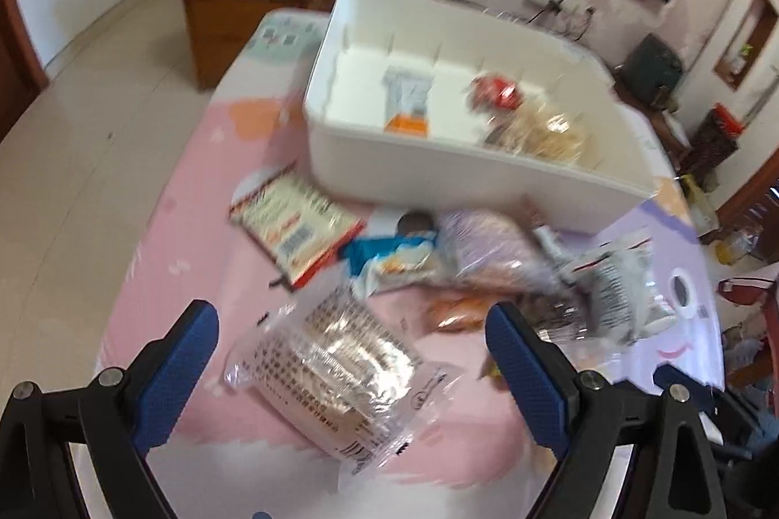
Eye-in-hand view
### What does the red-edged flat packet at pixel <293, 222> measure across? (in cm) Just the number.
7.6

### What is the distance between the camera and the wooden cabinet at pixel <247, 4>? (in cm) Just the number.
94.4

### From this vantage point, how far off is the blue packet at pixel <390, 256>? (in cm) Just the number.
23.2

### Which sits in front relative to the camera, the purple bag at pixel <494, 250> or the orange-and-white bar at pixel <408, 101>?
purple bag

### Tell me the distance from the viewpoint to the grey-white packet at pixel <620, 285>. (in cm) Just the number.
20.2

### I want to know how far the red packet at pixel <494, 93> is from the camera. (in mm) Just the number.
351

